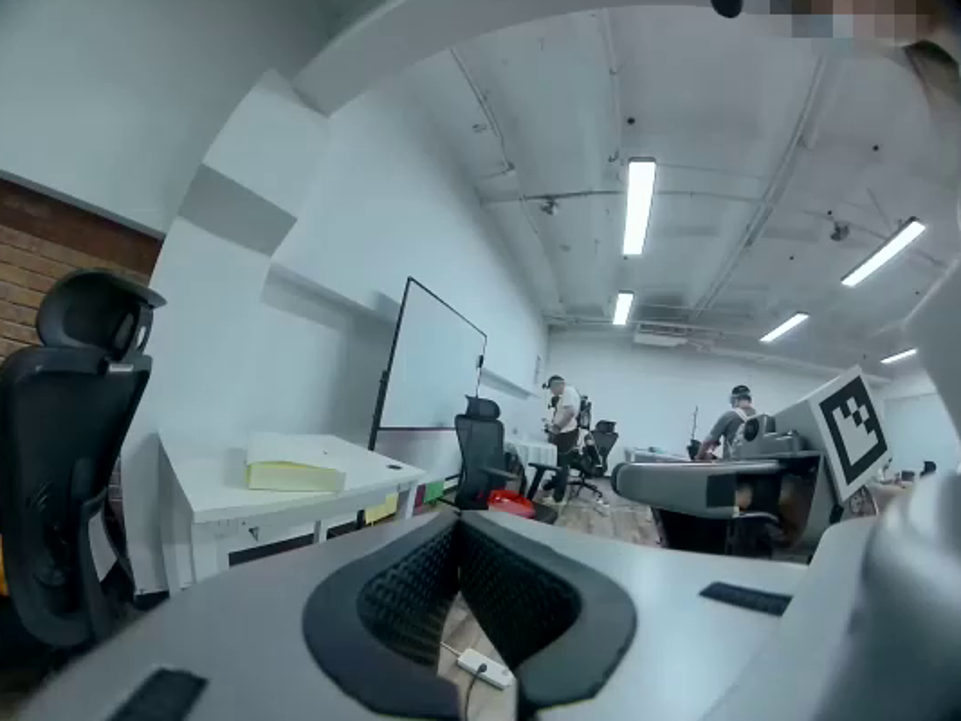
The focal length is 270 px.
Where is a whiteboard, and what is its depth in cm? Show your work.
Pixel: (437, 352)
Endpoints: (423, 428), (446, 304)
Apparent size = √((446 - 423)² + (428 - 304)²) = 126 px
Physical size ≈ 87.2 cm
Distance = focal length × physical size / apparent size = 270 × 87.2 / 126 = 186.9 cm
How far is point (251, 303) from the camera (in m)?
0.899
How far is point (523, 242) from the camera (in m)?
3.090
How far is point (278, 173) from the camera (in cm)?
74.4
